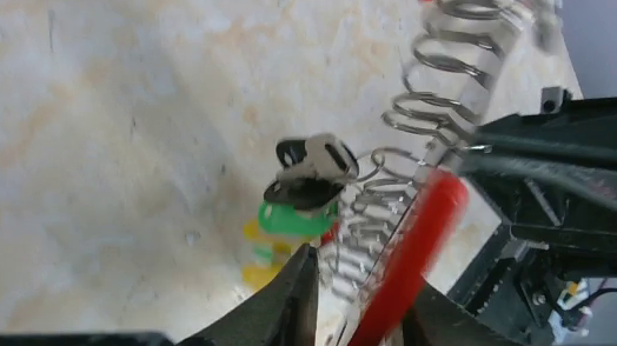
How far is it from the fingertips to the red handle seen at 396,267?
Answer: approximately 56 mm
